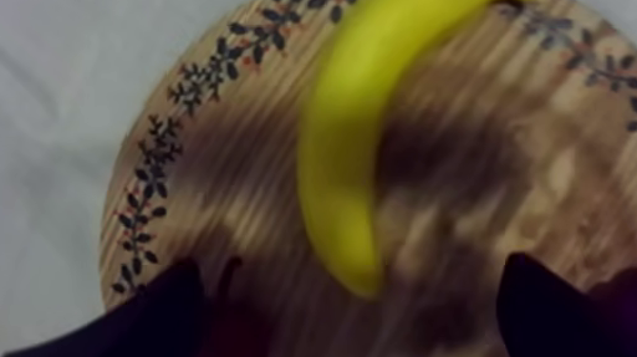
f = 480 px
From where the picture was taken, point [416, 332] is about 225 millimetres away.
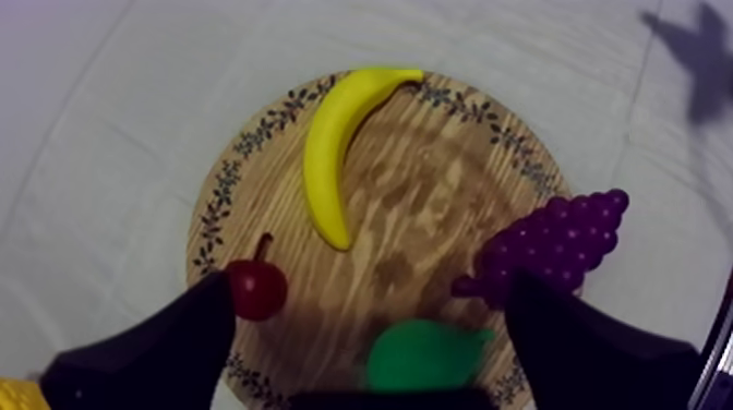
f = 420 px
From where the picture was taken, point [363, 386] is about 317 millimetres away.
